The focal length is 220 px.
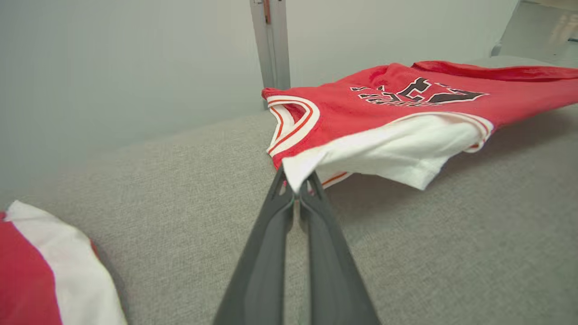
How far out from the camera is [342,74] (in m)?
0.688

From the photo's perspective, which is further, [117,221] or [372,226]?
[117,221]

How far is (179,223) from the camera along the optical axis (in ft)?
0.639

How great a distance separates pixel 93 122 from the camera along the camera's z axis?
0.531 m

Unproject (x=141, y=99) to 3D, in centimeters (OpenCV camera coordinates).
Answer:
(-36.3, -13.9, 54.0)

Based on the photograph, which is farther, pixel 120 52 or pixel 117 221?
pixel 120 52

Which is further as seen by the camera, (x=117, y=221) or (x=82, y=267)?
(x=117, y=221)

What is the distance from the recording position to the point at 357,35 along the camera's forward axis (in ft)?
2.055

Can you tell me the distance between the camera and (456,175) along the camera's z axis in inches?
8.31

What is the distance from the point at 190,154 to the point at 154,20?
373mm

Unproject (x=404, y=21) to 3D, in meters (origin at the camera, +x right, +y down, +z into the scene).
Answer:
(0.351, -0.403, 0.652)

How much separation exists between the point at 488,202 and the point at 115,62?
0.671m

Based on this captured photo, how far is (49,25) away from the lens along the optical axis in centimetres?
39.4

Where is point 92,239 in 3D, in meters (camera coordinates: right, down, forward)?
(-0.174, 0.075, 0.190)

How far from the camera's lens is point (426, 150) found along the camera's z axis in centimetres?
14.6

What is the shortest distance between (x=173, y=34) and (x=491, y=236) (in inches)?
24.31

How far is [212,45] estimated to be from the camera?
0.525m

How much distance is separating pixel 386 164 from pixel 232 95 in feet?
1.818

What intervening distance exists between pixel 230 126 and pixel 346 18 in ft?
1.575

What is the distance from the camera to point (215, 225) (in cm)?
19.1

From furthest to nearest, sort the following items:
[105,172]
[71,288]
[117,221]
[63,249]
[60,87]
[60,87] > [105,172] > [117,221] > [63,249] > [71,288]

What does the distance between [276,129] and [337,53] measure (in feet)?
1.520

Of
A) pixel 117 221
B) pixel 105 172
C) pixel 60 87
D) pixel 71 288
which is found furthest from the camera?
pixel 60 87
